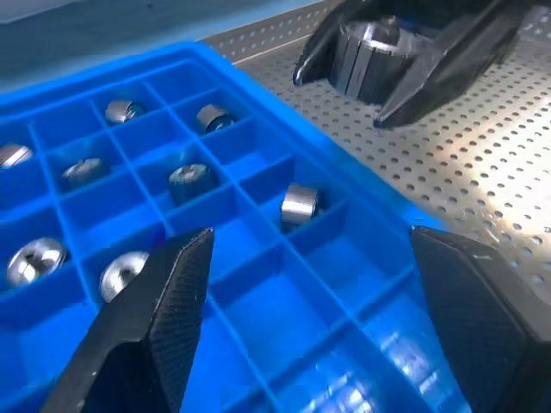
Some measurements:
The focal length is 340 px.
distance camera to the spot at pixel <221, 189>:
22.3 centimetres
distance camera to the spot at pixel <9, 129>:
27.0 centimetres
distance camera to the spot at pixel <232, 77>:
28.4 centimetres
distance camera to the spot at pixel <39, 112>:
27.8 centimetres
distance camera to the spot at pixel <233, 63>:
42.2 centimetres
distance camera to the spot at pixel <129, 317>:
6.4 centimetres
